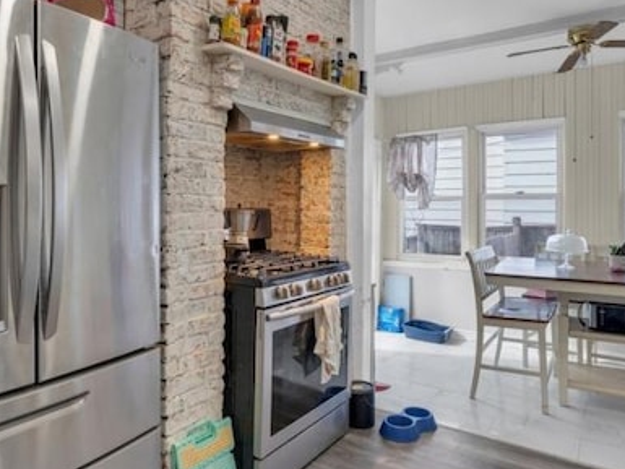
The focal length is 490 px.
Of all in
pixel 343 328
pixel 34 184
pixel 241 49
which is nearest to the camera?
pixel 34 184

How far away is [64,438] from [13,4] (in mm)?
1327

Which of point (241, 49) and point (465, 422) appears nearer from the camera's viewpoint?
point (241, 49)

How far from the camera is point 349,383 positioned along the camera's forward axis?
9.78 feet

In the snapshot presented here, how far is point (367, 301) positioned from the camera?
3.29 meters

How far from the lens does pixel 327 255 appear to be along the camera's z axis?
298 centimetres

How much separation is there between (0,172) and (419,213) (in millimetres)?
5124

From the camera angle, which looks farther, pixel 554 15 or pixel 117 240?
pixel 554 15

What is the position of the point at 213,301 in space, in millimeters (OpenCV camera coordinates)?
(-441, 291, 2160)

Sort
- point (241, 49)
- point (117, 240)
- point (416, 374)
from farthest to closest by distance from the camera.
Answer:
point (416, 374), point (241, 49), point (117, 240)

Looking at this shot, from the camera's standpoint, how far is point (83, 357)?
1607 mm

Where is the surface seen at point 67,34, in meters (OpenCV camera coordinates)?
(-0.78, -0.64, 1.50)

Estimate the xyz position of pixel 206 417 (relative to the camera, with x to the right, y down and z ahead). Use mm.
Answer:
(-463, 793, 2150)

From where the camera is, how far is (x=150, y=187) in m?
1.83

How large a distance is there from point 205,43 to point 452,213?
4.33 meters

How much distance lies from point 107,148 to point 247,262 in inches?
39.6

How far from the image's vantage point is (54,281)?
4.79 ft

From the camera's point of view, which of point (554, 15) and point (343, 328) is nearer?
point (343, 328)

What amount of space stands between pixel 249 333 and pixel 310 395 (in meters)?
0.59

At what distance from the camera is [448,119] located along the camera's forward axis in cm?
562

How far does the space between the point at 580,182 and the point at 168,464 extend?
4.64 metres

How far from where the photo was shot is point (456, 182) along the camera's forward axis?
5721 millimetres

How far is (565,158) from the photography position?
16.6 feet
